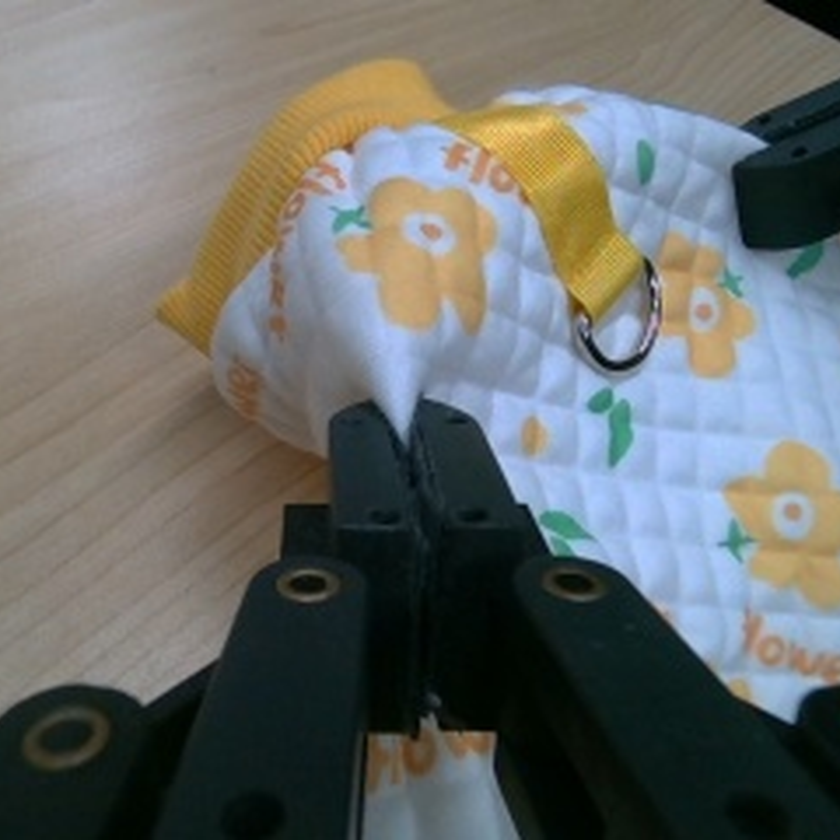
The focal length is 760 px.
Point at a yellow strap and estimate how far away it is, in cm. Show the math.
Pixel: (523, 131)
Endpoints: (494, 109), (627, 285)
Apparent size = √((627 − 494)² + (285 − 109)²) = 221 px
True size ≈ 3.9 cm
Depth = focal length × true size ÷ apparent size = 760 × 3.9 ÷ 221 = 13.4 cm
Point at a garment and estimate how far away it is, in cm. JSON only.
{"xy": [775, 470], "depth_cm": 14.6}
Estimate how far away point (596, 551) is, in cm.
12.2
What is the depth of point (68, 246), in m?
0.212
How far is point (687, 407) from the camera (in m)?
0.146
